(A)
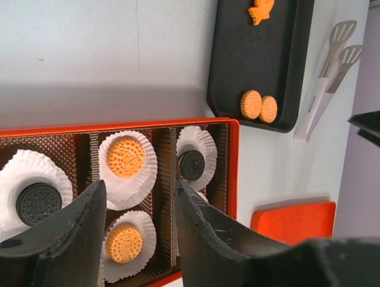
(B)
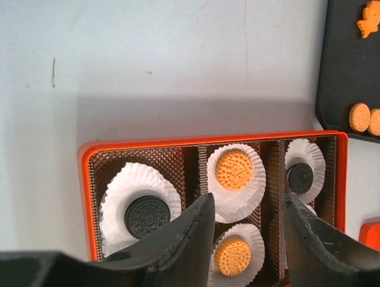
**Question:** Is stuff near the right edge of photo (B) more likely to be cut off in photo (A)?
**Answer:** no

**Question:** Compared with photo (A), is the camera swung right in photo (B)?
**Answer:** no

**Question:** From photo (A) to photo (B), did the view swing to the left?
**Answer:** yes

